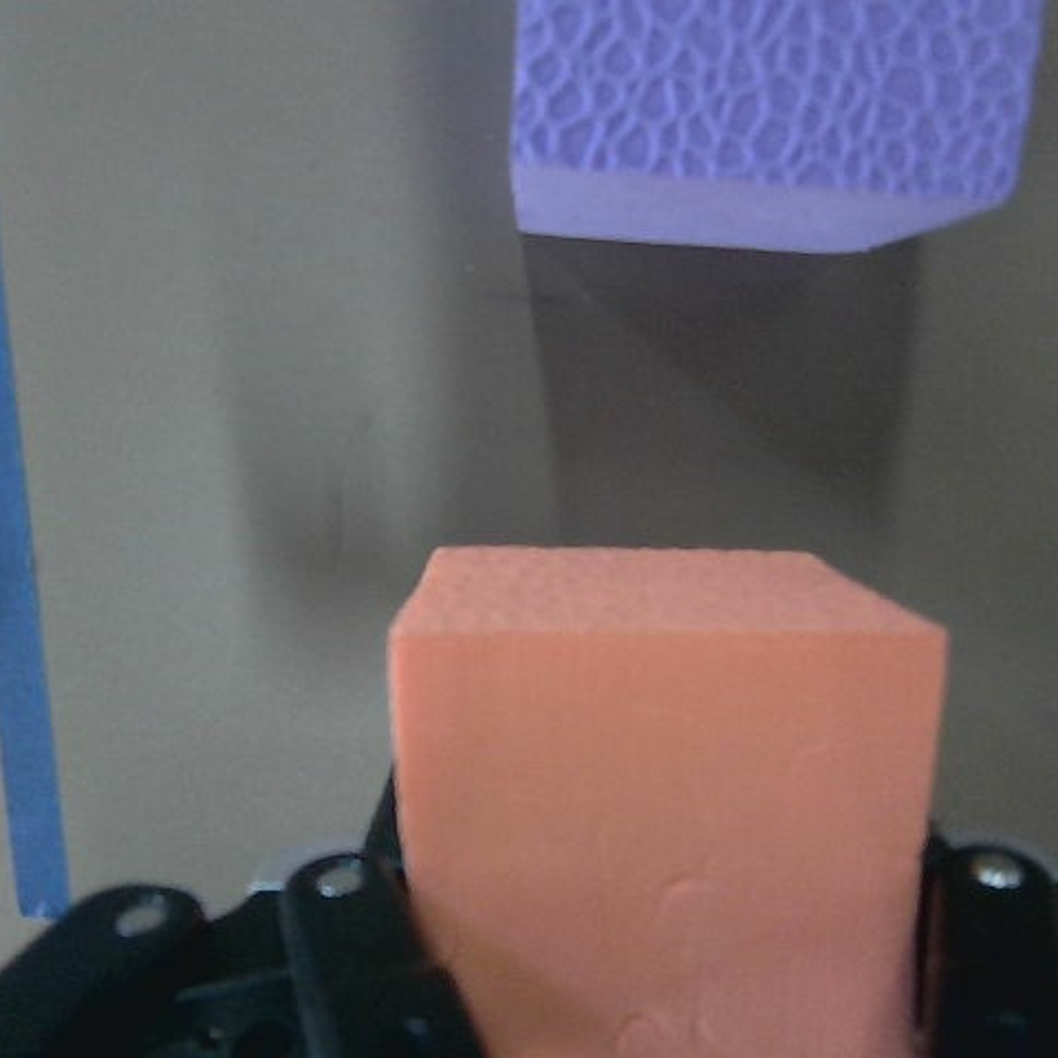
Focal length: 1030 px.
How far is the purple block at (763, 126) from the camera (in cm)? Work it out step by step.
Physical span ≈ 5.9 cm
Edge pixels: (512, 126), (1026, 126)
Span in the image = 1026 - 512 = 514 px
Distance = focal length * physical span / span in the image = 1030 * 5.9 / 514 = 11.8 cm
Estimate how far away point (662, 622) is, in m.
0.109
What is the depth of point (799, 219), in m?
0.143
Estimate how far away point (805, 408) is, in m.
0.188
